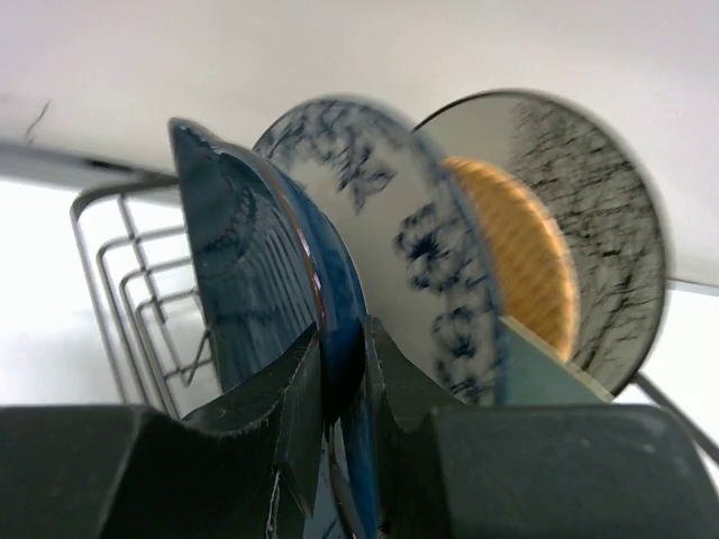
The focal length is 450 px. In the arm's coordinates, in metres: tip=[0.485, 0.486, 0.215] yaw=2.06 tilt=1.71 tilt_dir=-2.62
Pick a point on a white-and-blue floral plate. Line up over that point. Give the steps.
White-and-blue floral plate: pixel (373, 173)
Going straight down, the gripper lands at: (346, 330)
Offset right in the image ≈ 0.007 m
Offset up in the image ≈ 0.075 m
Image right, in the arm's axes = (cos(yaw), sin(yaw)) = (cos(2.06), sin(2.06)) = (-0.470, 0.883)
Image up, in the arm's axes = (-sin(yaw), cos(yaw)) = (-0.883, -0.470)
Move = offset right · image right + offset up · image up = 0.007 · (-0.470, 0.883) + 0.075 · (-0.883, -0.470) = (-0.070, -0.029) m
Target = tip + move = (0.485, 0.486) + (-0.070, -0.029) = (0.415, 0.457) m
Length of the move = √((-0.070)² + (-0.029)²) = 0.076 m
Already lined up (within 0.02 m)? 0.076 ≥ 0.02, so no
